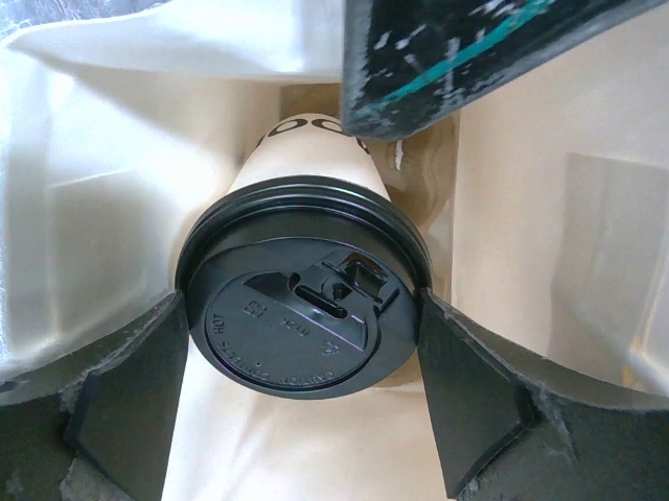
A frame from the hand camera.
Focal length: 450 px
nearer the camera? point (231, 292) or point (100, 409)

Point (100, 409).

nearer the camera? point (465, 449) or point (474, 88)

Point (474, 88).

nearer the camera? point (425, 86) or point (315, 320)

Point (425, 86).

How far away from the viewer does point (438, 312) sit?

127 millimetres.

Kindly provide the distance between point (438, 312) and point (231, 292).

59 millimetres.

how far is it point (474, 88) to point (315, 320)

79 millimetres.

